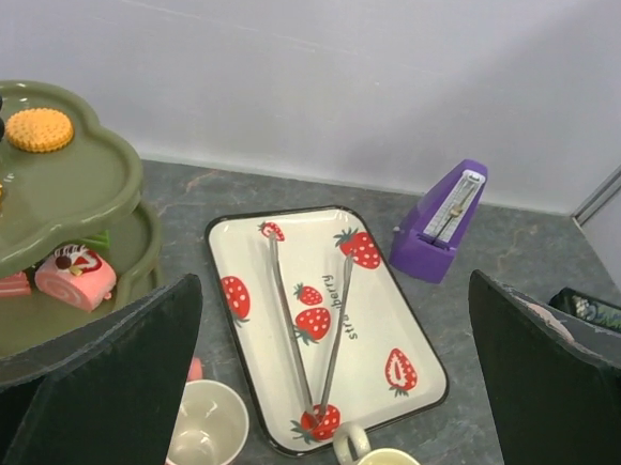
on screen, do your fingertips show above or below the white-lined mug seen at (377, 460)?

above

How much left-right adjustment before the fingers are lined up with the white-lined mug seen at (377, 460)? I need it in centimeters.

4.0 right

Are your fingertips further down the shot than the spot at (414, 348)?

no

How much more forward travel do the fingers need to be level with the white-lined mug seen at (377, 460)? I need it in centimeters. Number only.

3.1

